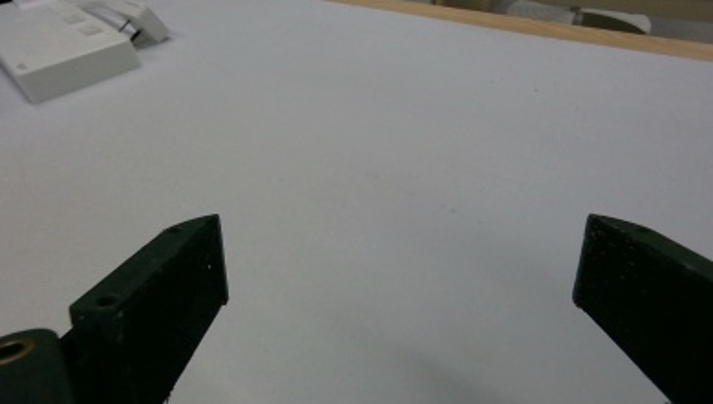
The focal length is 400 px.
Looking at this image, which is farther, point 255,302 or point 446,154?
point 446,154

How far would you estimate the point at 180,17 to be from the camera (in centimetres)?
44.1

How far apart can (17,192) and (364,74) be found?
0.780 ft

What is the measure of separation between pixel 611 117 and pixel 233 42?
1.051 ft

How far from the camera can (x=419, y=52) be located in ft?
1.091

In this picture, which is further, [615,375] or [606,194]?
[606,194]

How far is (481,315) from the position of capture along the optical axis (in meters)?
0.155

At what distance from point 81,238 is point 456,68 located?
27.0 cm

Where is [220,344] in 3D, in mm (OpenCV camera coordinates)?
(-53, 55, 154)

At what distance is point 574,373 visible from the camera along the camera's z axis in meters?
0.136

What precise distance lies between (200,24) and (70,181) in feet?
0.821

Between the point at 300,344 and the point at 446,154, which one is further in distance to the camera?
the point at 446,154

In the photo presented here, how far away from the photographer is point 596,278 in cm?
8.9

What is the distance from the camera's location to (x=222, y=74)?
32.8cm

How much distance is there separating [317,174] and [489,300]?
115 millimetres

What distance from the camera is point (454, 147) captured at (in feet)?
0.773

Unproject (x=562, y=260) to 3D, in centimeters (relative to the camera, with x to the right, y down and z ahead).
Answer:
(9.0, 2.6, 17.1)

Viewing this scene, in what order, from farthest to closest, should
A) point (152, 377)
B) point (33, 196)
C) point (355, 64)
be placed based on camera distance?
point (355, 64), point (33, 196), point (152, 377)

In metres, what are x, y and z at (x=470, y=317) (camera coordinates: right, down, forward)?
(0.045, 0.045, 0.155)

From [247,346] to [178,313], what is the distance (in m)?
0.086

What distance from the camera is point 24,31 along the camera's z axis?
36.0 cm

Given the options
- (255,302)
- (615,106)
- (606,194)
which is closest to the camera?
(255,302)

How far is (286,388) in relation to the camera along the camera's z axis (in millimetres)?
141
